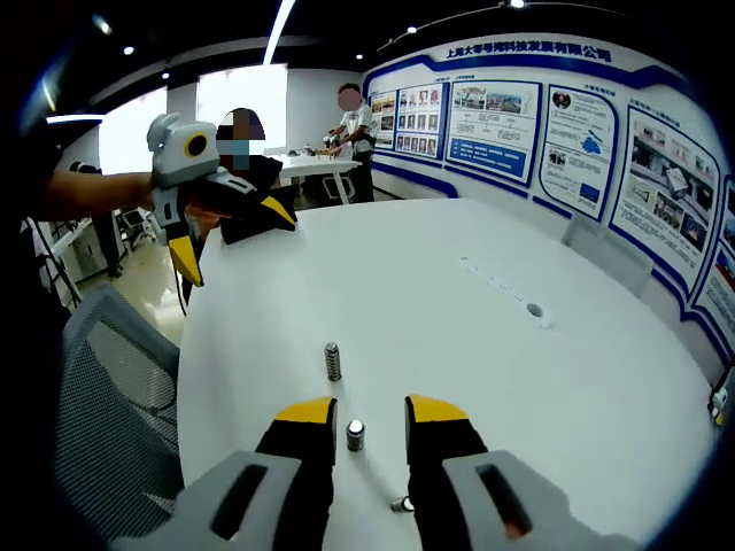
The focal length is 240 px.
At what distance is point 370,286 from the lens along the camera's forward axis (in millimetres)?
437

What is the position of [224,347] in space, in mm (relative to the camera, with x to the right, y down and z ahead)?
(-212, 91, 294)

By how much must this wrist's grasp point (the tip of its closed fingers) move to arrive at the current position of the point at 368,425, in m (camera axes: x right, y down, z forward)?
(-0.008, 0.088, 0.101)

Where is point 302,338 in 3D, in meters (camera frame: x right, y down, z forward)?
(-0.098, 0.076, 0.326)

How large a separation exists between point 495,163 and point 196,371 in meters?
2.689

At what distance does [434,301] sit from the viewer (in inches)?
16.13

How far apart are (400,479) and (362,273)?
0.363 meters

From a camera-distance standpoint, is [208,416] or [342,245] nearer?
[208,416]

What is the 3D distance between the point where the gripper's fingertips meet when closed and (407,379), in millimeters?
167

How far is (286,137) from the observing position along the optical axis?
3698 mm

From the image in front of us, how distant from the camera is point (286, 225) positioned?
24.1 cm

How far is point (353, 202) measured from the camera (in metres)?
2.616

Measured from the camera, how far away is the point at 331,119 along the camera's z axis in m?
3.839

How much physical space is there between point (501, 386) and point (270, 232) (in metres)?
0.651

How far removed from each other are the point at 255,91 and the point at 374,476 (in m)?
5.007

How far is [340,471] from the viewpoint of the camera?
0.180 metres

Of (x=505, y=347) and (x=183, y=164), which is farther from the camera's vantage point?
(x=505, y=347)

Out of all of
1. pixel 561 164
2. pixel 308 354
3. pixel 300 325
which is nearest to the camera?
pixel 308 354

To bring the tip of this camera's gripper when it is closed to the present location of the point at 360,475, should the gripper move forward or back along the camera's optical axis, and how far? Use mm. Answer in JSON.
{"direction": "forward", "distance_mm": 52}

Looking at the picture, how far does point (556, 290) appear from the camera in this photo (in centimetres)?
46.2

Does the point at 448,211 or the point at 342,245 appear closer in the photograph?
the point at 342,245

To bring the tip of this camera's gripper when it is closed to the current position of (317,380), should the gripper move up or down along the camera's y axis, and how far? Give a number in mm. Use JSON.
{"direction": "down", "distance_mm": 54}

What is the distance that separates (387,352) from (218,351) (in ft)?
0.787

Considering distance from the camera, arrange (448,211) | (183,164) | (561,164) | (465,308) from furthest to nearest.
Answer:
(561,164) → (448,211) → (465,308) → (183,164)

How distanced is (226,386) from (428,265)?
0.440 m

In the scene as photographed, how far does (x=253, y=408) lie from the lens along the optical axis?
0.743ft

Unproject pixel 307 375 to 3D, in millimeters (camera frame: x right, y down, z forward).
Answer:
(-79, 112, 274)
